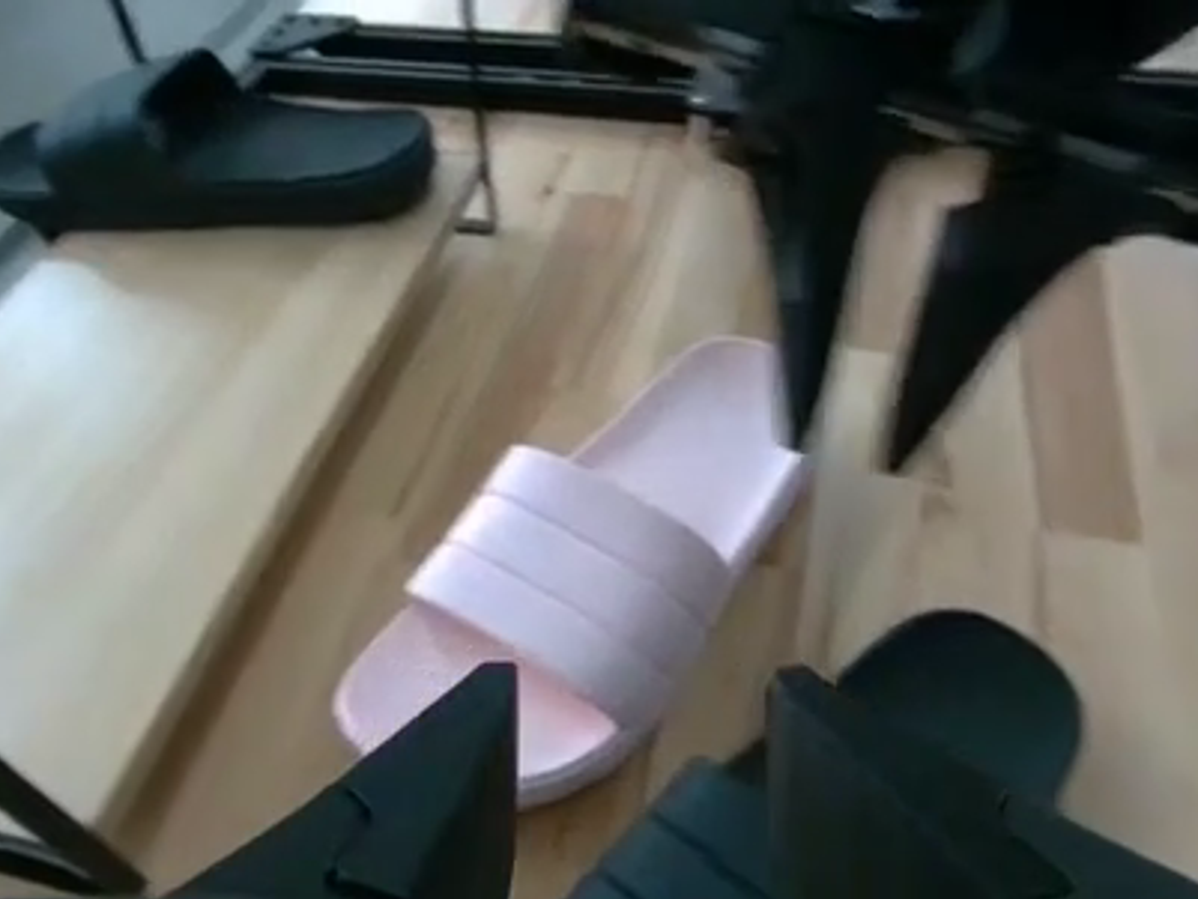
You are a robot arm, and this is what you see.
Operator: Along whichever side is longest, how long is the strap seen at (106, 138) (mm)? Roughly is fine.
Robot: 112
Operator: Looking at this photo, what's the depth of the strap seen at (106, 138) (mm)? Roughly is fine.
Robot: 473
